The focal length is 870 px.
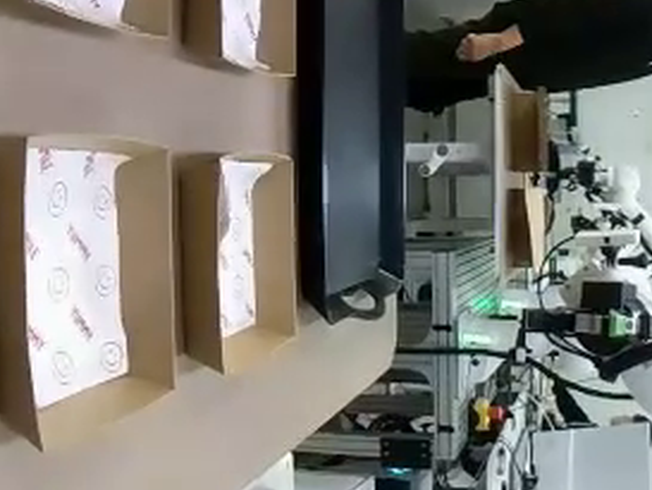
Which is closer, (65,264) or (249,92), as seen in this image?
(65,264)

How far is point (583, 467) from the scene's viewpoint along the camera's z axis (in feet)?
8.25

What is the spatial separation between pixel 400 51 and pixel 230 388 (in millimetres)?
513

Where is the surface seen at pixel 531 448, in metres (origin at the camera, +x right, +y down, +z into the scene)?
(0.658, 0.663, 2.702)

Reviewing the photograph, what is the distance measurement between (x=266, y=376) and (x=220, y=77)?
9.58 inches

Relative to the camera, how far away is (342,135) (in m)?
0.85

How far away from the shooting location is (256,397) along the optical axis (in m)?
0.68

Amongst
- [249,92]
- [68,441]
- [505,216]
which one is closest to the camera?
[68,441]

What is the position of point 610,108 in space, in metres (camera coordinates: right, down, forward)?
(1.591, -0.778, 4.659)

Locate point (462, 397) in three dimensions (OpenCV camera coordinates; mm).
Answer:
(389, 444, 2460)

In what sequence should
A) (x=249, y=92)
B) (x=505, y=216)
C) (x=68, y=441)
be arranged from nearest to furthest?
(x=68, y=441) → (x=249, y=92) → (x=505, y=216)

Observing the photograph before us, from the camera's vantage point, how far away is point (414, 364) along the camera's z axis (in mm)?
2466

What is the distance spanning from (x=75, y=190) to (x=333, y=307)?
1.265ft

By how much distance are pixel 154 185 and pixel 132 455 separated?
6.33 inches

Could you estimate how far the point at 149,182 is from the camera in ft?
1.61

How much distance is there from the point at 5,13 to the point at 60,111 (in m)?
0.06

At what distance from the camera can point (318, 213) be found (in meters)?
0.76

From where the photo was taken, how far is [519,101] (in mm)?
2275

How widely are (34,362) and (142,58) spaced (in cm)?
19.8

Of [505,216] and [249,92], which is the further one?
[505,216]

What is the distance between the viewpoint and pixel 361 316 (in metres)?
0.87

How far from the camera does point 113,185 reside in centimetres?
48.8
